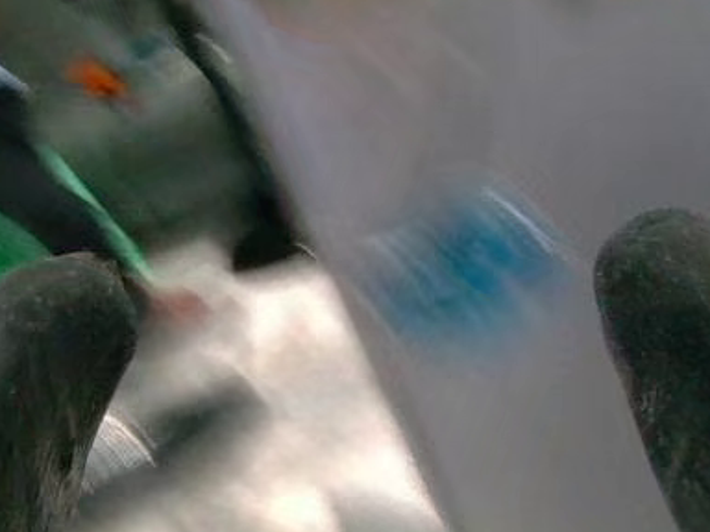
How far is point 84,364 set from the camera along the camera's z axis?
8.0cm

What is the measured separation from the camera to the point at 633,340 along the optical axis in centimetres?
9.0

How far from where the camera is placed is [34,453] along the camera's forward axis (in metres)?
0.068

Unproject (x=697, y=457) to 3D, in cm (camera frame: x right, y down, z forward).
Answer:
(3.5, 2.0, 7.9)

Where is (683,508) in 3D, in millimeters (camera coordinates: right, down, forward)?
(36, 27, 85)

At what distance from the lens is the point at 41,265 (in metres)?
0.087

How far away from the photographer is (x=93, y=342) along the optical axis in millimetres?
82

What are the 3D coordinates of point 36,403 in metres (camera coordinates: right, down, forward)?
(-0.031, 0.013, 0.070)

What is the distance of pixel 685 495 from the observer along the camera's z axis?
0.083 meters

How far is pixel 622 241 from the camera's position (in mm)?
99

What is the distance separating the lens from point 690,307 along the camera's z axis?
0.080m

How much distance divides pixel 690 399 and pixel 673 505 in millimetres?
17

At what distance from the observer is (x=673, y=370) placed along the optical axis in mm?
82
